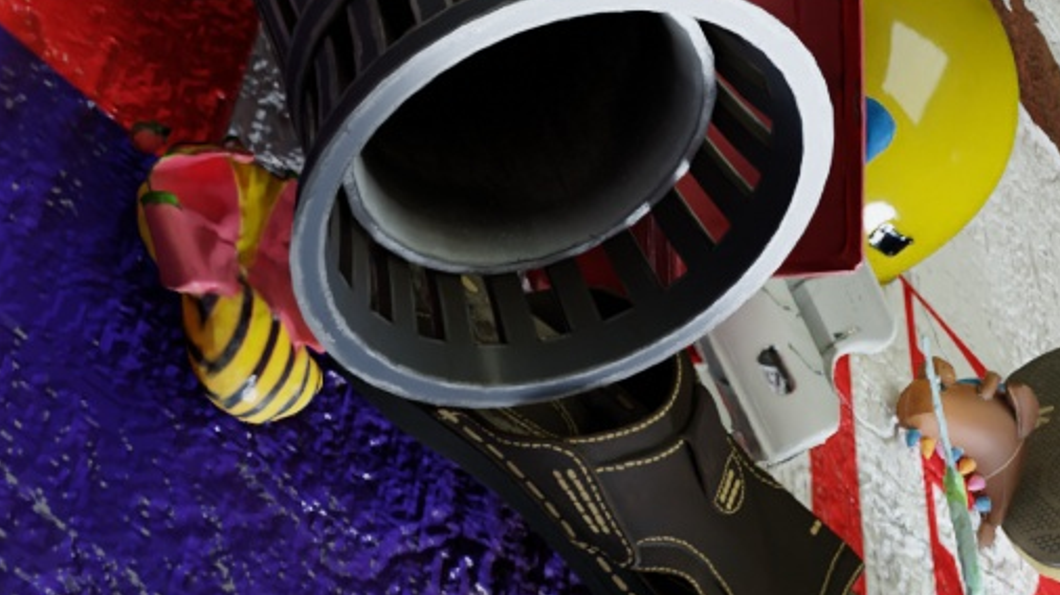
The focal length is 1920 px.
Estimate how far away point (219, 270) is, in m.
0.587
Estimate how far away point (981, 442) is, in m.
1.056
